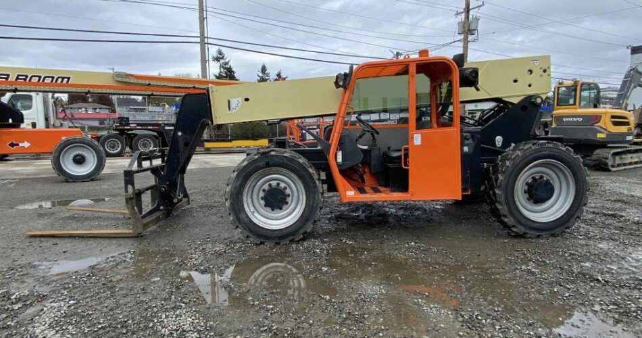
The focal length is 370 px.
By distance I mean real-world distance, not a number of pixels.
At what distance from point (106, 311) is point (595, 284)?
4267mm

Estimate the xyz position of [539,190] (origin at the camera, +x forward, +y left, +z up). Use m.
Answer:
(4.61, -2.70, -0.26)

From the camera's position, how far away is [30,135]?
10578 mm

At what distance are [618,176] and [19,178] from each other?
666 inches

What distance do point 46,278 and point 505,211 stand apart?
5.09m

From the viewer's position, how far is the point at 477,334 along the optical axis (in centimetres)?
265

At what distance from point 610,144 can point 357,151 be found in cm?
1059

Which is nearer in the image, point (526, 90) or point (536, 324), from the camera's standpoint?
point (536, 324)

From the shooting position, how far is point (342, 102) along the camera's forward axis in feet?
15.3

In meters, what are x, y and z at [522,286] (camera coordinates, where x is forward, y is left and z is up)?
(3.40, -1.84, -1.08)

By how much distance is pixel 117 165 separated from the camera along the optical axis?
14172mm

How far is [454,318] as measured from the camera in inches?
113

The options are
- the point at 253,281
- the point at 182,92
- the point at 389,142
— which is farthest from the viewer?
the point at 182,92

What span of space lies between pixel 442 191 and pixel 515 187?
90 centimetres

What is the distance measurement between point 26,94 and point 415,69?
18.0 meters

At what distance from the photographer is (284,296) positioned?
10.6 ft

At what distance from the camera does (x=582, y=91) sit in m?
11.7

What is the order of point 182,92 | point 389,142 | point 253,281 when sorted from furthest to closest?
point 182,92, point 389,142, point 253,281

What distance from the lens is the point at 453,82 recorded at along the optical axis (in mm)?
4598

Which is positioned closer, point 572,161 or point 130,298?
point 130,298

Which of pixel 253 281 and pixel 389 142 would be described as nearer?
pixel 253 281

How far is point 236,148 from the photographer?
73.7 ft

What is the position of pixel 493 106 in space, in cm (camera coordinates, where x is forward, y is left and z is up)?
(563, -261, 95)
